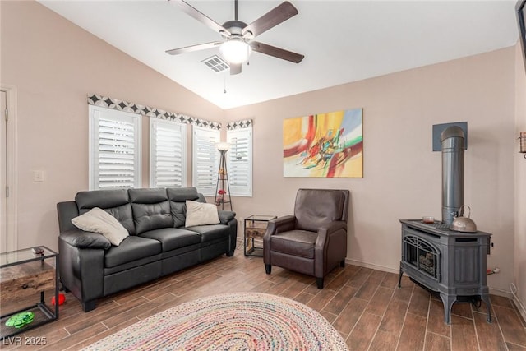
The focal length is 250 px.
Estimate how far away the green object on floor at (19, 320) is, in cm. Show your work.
Opposite edges: (5, 325), (34, 313)
Real span ≈ 26.0 cm
Apparent span = √((34 - 5)² + (325 - 313)²) = 31 px
Depth = focal length · real span / apparent span = 250 · 26.0 / 31 = 209.7 cm
